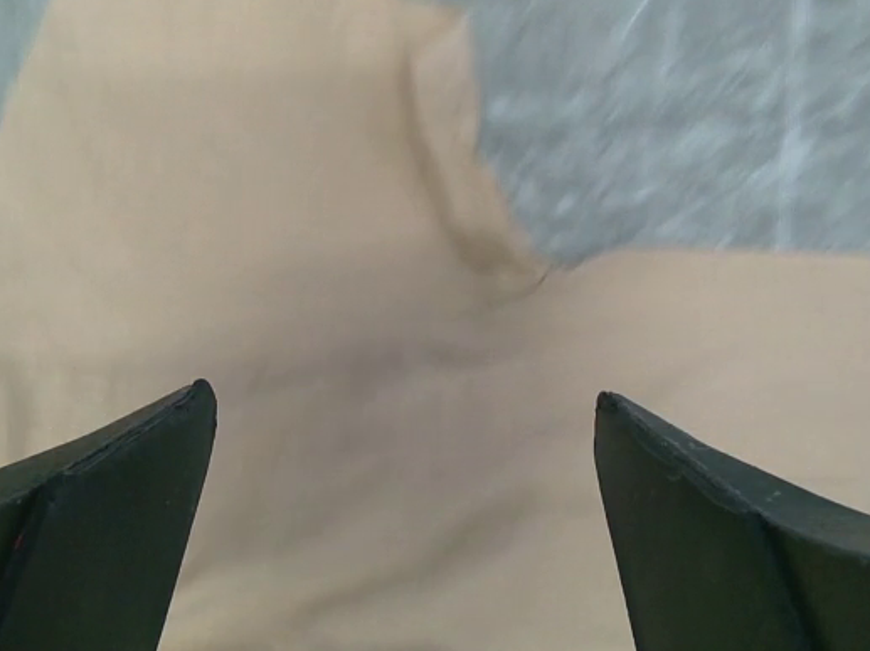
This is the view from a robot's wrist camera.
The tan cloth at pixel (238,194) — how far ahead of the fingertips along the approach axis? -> Still 104 millimetres.
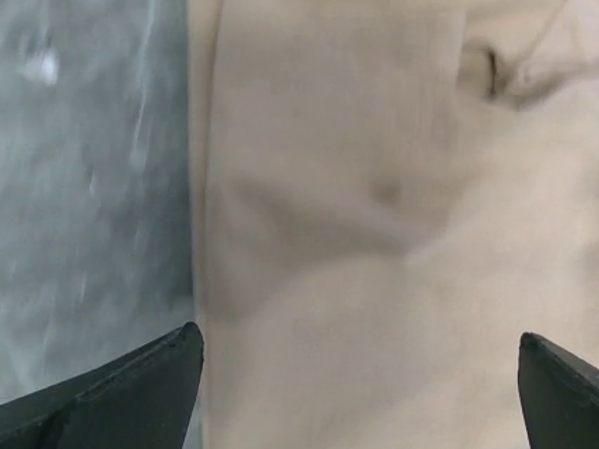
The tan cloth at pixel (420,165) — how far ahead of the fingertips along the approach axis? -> Still 105 millimetres.
